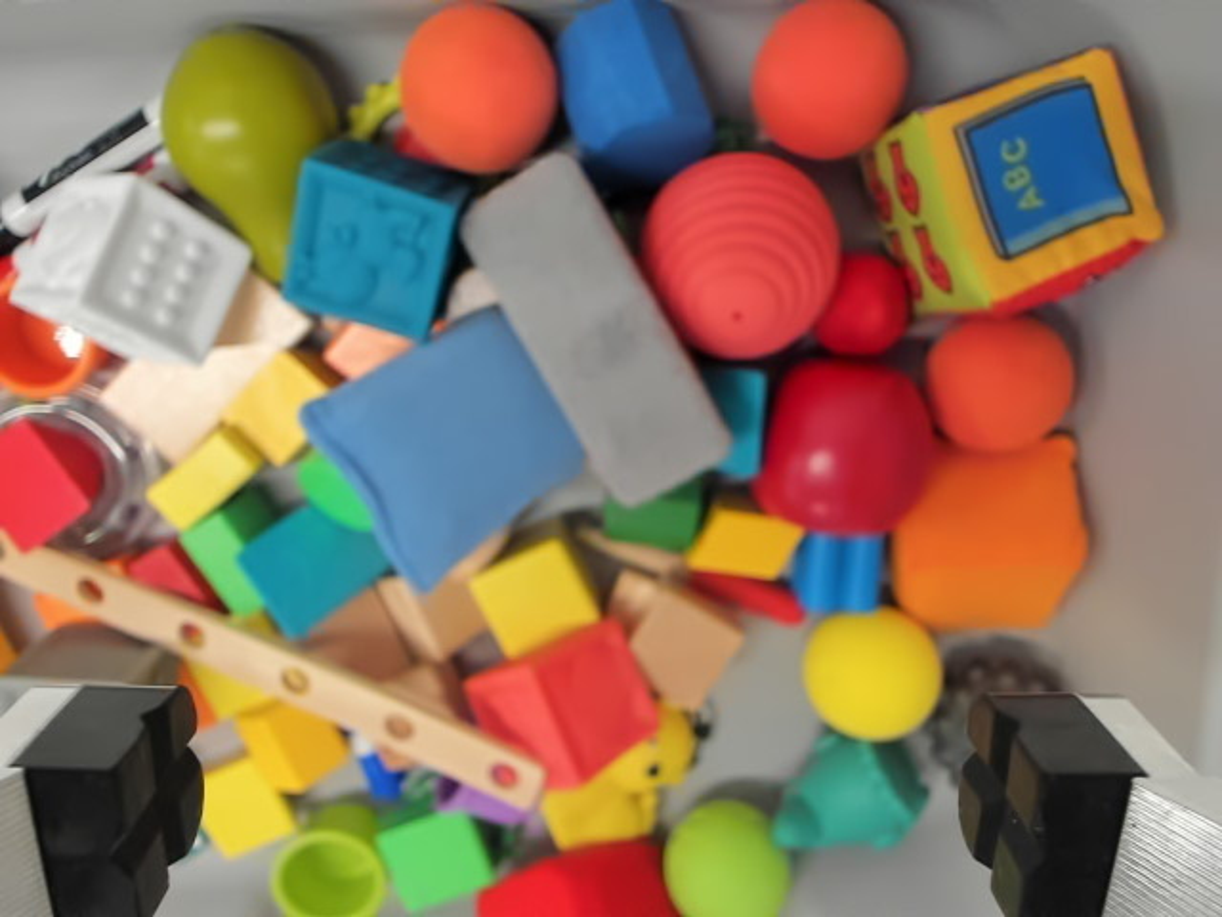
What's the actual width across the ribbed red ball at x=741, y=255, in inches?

2.7 inches

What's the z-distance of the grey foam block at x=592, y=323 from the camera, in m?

0.363 meters

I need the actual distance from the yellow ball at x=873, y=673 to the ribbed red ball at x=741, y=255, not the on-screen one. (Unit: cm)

18.5 centimeters

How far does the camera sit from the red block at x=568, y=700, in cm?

40.4 centimeters

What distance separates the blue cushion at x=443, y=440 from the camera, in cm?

37.3 centimeters

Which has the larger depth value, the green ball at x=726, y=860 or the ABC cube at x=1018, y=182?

the green ball

